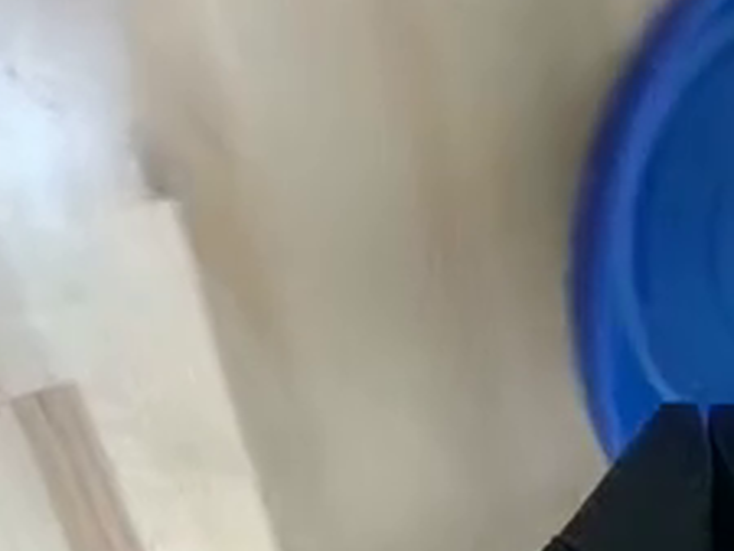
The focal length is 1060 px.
Which one is less deep in the scene, point (1, 542) or point (716, 347)? Answer: point (716, 347)
Say whether point (213, 226) is located less than 0.09 m from the camera that shot this. Answer: no
Guess how far point (321, 24) is from the lens. I need it in m. Just the number. Answer: 0.179
From point (477, 158), how far is point (1, 542)? I need it in m. Just the number. Answer: 0.225
the depth at point (347, 389)? I need it in m. Just the number. Answer: 0.192
Find the distance between point (647, 37) and the camera. I need it in m. Just the number. Answer: 0.182
